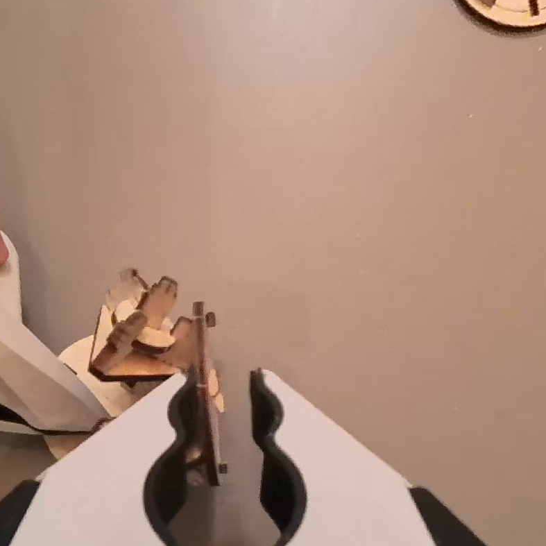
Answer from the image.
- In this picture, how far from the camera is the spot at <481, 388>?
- about 20.2 cm
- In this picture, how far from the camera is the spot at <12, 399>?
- about 14.9 cm
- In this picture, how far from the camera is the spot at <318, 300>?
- about 20.6 cm
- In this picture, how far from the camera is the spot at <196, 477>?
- about 16.8 cm
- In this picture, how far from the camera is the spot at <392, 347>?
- about 20.3 cm
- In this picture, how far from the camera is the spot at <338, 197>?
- about 21.6 cm
